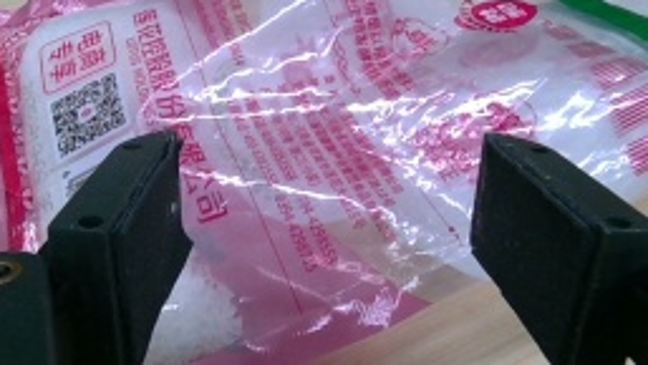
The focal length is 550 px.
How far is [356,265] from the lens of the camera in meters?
0.132

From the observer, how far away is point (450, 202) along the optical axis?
0.470 ft

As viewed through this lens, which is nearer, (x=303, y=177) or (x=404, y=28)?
(x=303, y=177)

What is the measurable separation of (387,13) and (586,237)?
4.65 inches

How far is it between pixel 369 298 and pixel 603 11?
0.415 ft

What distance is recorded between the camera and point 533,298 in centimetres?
9.0

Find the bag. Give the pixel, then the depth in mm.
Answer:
(329, 109), 158 mm

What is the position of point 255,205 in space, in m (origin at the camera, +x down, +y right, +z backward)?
(0.006, -0.017, -0.136)

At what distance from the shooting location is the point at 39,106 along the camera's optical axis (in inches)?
6.14

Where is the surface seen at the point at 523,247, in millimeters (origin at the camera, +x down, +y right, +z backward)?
(11, 32, -91)

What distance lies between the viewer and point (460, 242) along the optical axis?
0.137 metres

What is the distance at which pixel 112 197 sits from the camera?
0.253 ft

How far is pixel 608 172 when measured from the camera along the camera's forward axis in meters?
0.141

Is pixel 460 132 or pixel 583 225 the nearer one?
pixel 583 225

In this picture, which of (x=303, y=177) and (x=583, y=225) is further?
(x=303, y=177)

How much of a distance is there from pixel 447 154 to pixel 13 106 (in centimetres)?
13.3

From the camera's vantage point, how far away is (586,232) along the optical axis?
7.6 centimetres
